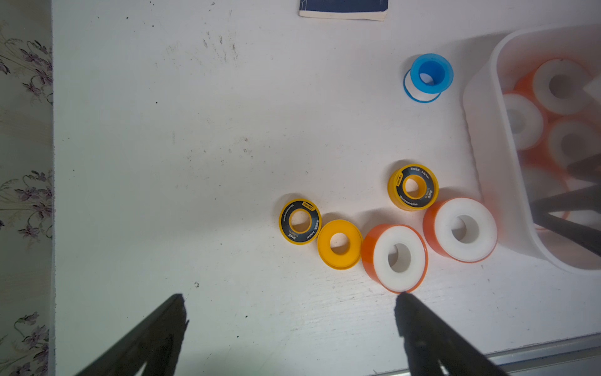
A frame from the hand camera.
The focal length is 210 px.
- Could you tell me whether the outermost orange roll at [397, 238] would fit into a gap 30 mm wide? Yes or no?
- No.
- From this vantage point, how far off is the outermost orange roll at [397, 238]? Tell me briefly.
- Roughly 239 mm from the viewpoint.
